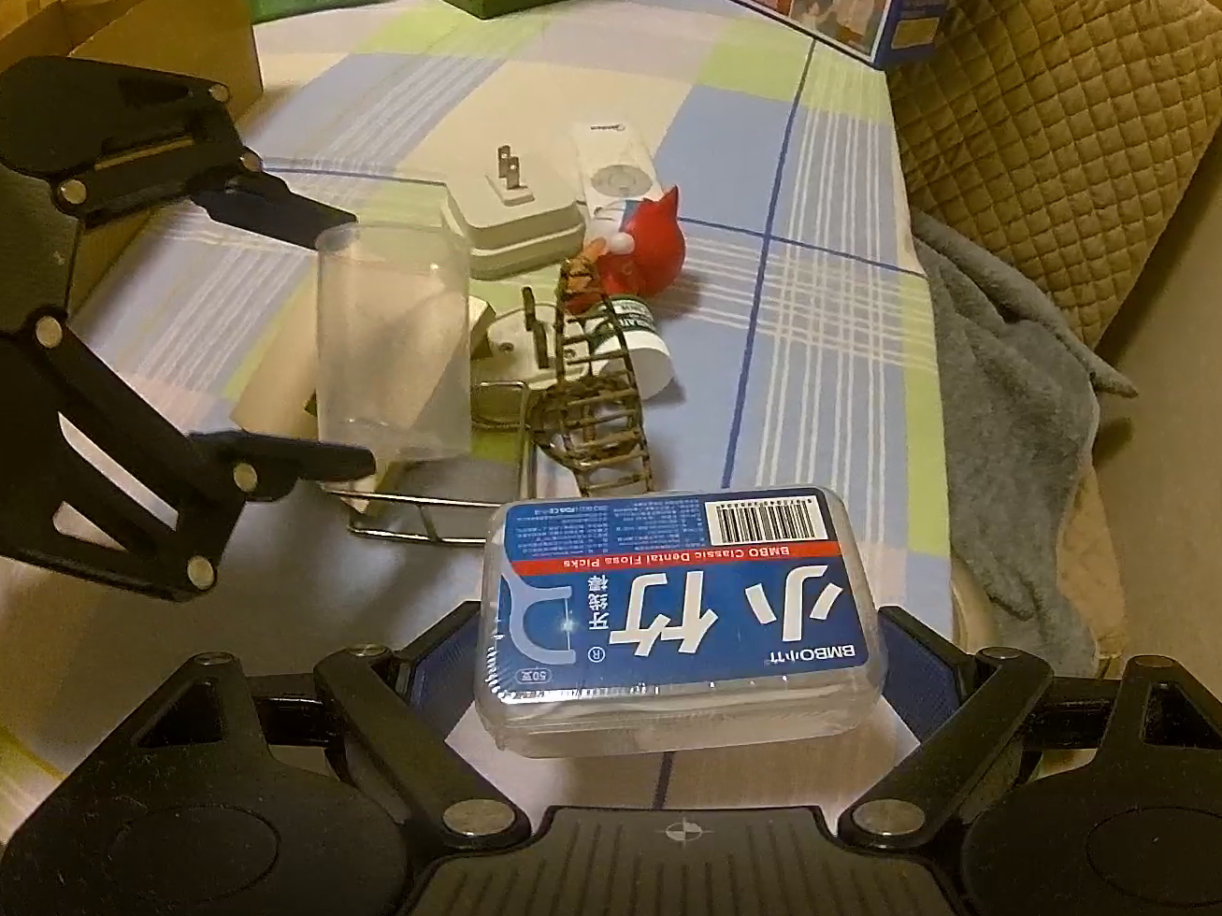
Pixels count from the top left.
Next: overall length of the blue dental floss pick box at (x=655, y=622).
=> approx. 0.075 metres
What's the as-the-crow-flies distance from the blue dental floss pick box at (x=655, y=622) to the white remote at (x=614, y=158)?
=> approx. 0.306 metres
